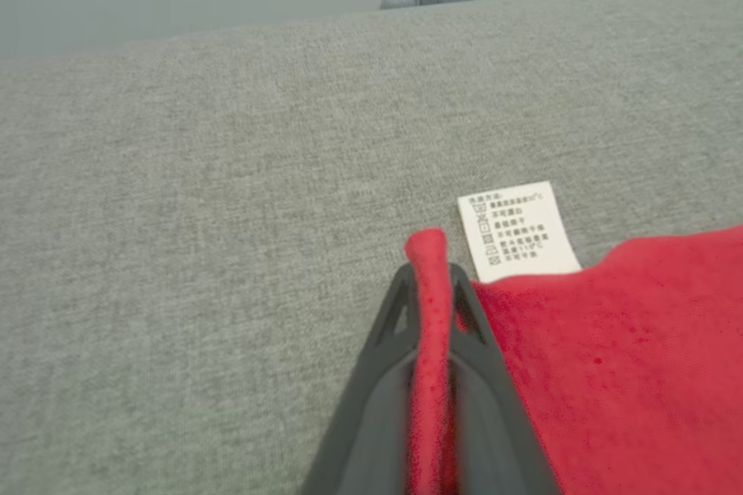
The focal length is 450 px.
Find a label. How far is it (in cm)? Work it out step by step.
Pixel: (518, 230)
Endpoints: (467, 242), (563, 225)
Size in pixels = √((563 - 467)² + (242 - 225)²) = 97 px
Real size ≈ 2.6 cm
Depth = focal length × real size / size in pixels = 450 × 2.6 / 97 = 12.1 cm
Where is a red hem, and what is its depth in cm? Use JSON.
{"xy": [425, 370], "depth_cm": 7.5}
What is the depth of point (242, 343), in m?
0.097
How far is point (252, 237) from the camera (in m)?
0.115
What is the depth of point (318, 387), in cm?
9.2
